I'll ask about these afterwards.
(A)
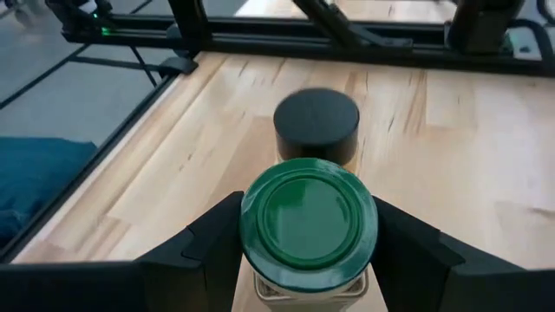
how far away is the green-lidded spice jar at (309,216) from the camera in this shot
8.6 centimetres
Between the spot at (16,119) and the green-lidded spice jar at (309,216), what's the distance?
222.1 centimetres
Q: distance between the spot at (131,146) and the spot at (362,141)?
25.0 centimetres
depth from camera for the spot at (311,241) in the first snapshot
8.1 centimetres
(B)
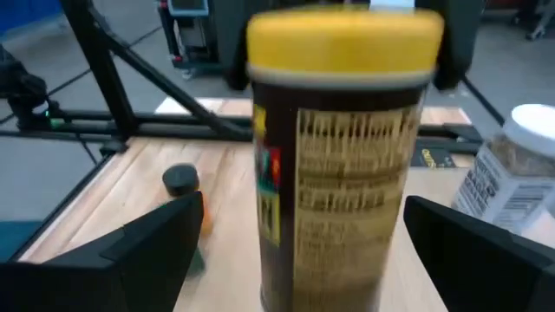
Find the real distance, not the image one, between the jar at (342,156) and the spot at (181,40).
288.1 centimetres
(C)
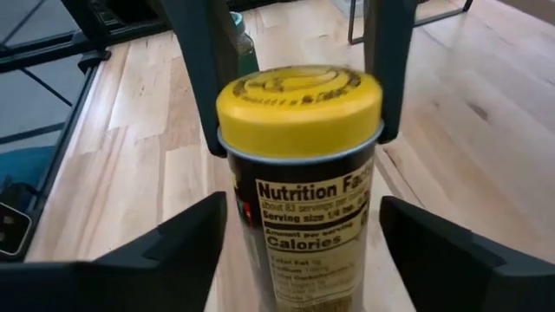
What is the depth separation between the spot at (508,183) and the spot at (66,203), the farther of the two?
6.5 centimetres
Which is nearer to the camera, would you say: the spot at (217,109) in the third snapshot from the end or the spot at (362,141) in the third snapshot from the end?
the spot at (362,141) in the third snapshot from the end
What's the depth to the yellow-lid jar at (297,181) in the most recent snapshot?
7.1 centimetres
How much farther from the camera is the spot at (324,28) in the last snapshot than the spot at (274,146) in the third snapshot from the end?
19.3 centimetres
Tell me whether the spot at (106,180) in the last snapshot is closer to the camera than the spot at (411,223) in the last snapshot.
no
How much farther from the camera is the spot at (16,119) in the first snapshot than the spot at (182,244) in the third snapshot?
158.0 centimetres
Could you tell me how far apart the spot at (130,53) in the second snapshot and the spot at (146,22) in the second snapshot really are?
413.9 centimetres
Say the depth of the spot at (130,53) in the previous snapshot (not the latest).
51.5 centimetres
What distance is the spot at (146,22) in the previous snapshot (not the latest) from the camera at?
392.8 centimetres
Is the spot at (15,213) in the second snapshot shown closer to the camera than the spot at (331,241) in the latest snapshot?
no
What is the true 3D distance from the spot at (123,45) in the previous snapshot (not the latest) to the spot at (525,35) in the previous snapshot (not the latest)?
435.6 centimetres
